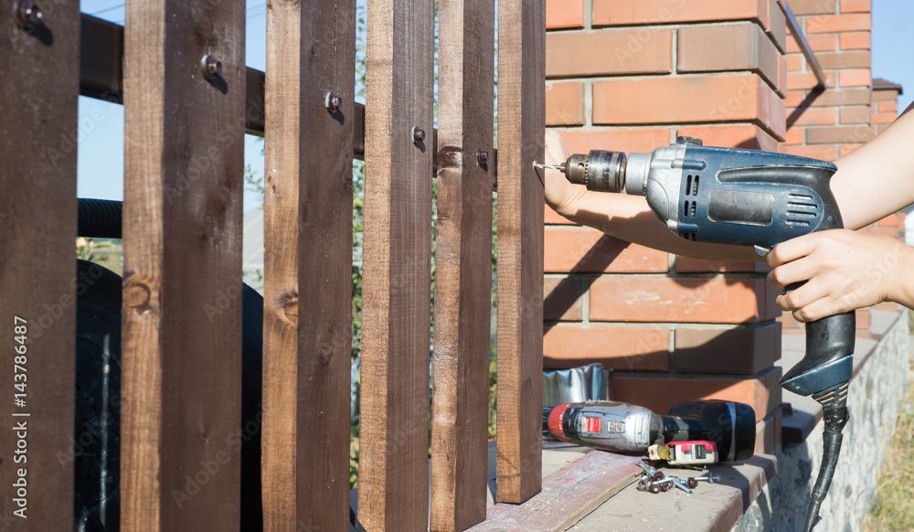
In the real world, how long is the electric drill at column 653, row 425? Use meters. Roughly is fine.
0.21 m
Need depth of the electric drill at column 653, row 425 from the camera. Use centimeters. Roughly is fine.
102 cm
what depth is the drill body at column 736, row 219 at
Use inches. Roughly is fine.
35 in
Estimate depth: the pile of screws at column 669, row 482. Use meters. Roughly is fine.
0.96 m
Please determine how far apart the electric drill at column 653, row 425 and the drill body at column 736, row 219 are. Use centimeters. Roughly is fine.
24 cm
